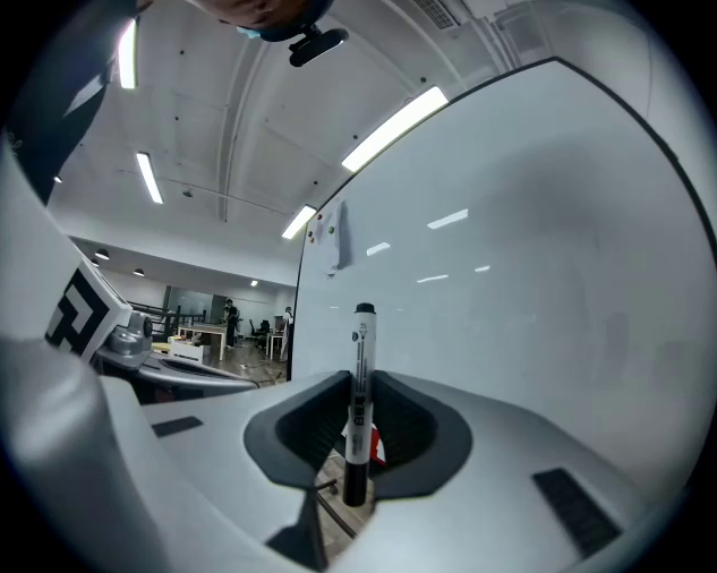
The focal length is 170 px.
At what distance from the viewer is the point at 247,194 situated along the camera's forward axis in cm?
277.9

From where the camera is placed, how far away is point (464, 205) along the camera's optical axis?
26.4 centimetres

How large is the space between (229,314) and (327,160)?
4.892 meters

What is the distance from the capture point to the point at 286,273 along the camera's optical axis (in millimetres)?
4310

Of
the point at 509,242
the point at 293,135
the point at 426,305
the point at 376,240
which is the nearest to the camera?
the point at 509,242

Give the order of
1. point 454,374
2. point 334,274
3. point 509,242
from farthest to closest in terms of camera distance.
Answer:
point 334,274, point 454,374, point 509,242

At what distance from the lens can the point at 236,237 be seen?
3545 mm

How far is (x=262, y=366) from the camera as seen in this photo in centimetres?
358.1

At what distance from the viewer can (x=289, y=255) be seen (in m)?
4.400

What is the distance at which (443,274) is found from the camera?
0.922 feet

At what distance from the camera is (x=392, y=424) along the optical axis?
81 millimetres

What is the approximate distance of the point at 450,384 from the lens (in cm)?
23.2

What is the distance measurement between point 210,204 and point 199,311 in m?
3.074

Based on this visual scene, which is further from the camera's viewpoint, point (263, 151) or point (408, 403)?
point (263, 151)

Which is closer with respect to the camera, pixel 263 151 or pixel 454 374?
pixel 454 374

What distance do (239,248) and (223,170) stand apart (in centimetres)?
188.3

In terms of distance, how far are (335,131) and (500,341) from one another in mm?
2689

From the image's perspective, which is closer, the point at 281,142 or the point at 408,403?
the point at 408,403

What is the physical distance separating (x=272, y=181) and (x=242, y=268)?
2151 mm

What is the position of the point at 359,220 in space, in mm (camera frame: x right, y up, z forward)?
(4, 209, 518)

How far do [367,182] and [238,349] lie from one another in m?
5.793

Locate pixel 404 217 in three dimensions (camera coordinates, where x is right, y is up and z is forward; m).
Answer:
(0.107, 0.159, 0.374)

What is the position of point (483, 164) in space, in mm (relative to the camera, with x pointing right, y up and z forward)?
(233, 229, 238)
